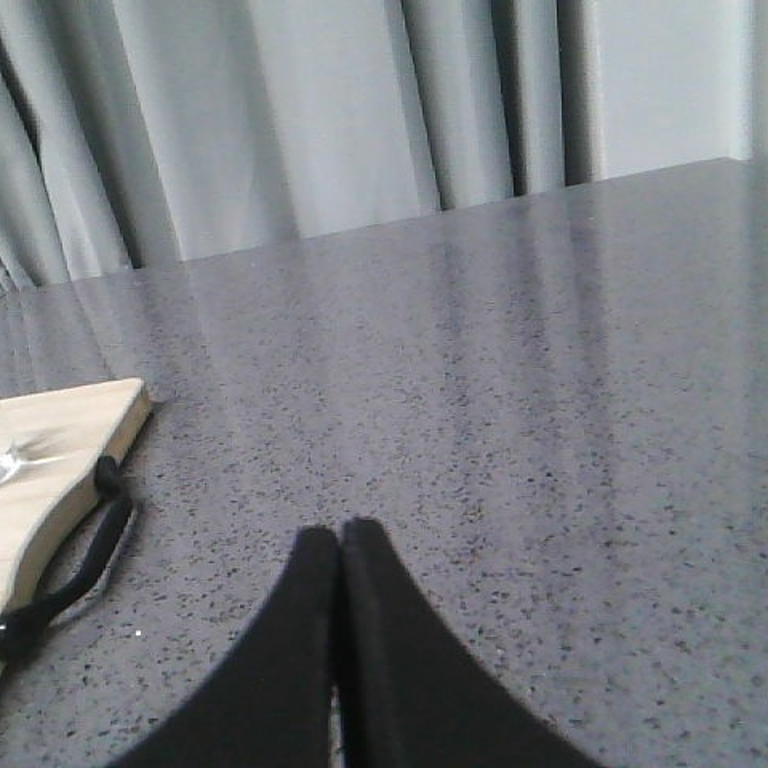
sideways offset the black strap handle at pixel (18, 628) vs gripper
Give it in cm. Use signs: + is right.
-10.2
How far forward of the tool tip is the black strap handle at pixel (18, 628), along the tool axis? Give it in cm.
10.6
